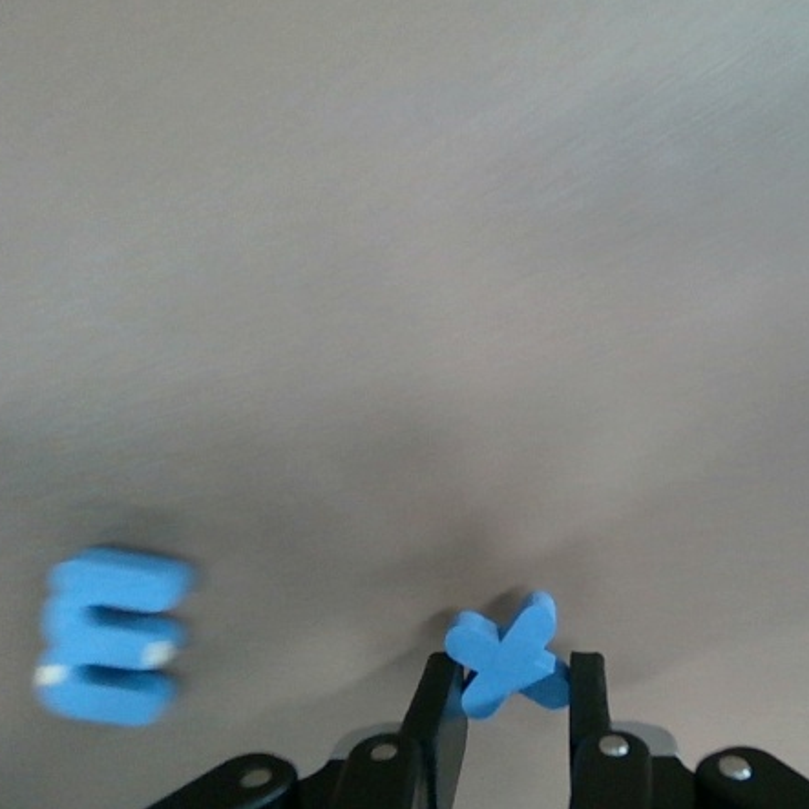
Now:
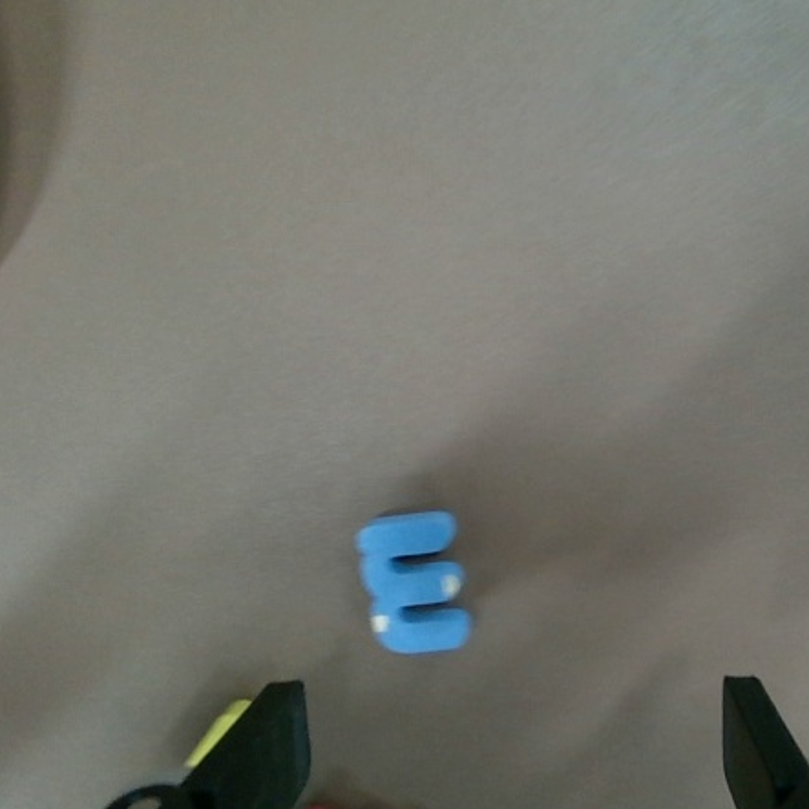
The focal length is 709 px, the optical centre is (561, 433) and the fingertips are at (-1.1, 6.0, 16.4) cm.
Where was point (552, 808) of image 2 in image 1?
out of view
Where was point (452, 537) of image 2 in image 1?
[180, 596]
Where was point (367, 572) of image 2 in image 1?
[52, 613]
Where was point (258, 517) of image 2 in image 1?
out of view
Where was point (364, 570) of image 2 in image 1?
[48, 610]
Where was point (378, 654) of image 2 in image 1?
[29, 711]
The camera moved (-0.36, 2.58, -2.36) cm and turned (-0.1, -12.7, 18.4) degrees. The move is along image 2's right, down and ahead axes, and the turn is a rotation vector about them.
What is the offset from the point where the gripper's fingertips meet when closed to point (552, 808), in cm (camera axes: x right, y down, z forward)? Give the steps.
Same point in image 1: out of view, so can't triangulate
Depth ≈ 20.2 cm
Right of the camera = (x - centre x) × depth / focal length = (552 - 561) × 20.2 / 709 = -0.3 cm
Down from the camera = (y - centre y) × depth / focal length = (808 - 433) × 20.2 / 709 = 10.7 cm
Offset = (right, down, depth) - fingertips = (-0.3, 10.7, 20.2) - (-1.1, 6.0, 16.4) = (0.8, 4.7, 3.8) cm
Between the fingers? no
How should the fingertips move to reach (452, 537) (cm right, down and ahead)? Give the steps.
Same point in image 1: (180, 596)
Lens distortion: small
Corrected for the turn = (180, 596) rotated by (0.1, 12.7, -18.4) degrees = (424, 662)
Shift in y = 662 - 537 = 125 px
Pixels from centre = 662 - 433 = 229 px
Depth = (focal length × move down - pixels from centre × move ahead) / shift = (709 × 2.58 - 229 × (-2.36)) / 125 = (1829.22 - (-540.44)) / 125 = 2369.66 / 125 = 19.0 cm
Right of the camera = (x - centre x) × depth / focal length = (452 - 561) × 19.0 / 709 = -2.9 cm
Down from the camera = (y - centre y) × depth / focal length = (537 - 433) × 19.0 / 709 = 2.8 cm
Offset = (right, down, depth) - fingertips = (-2.9, 2.8, 19.0) - (-1.1, 6.0, 16.4) = (-1.8, -3.2, 2.6) cm
Between the fingers? no
